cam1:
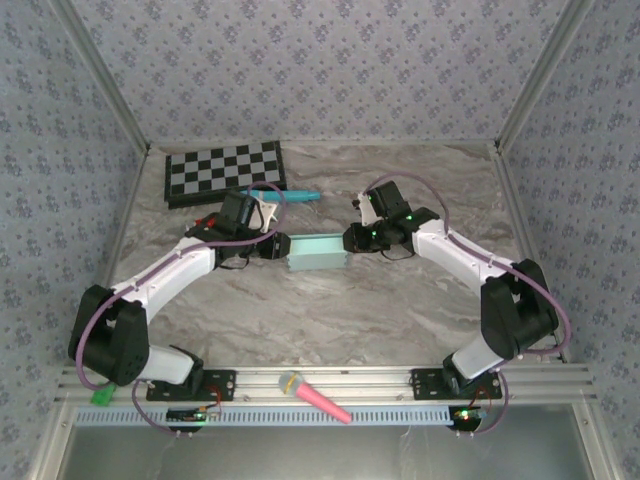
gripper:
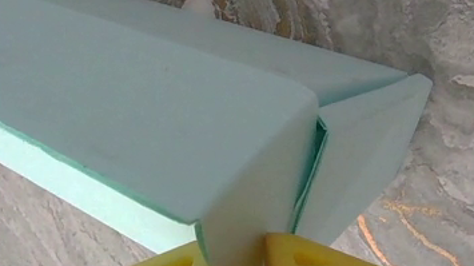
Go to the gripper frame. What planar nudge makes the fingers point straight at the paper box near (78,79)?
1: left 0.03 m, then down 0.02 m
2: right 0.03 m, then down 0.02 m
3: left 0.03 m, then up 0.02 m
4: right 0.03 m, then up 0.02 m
3

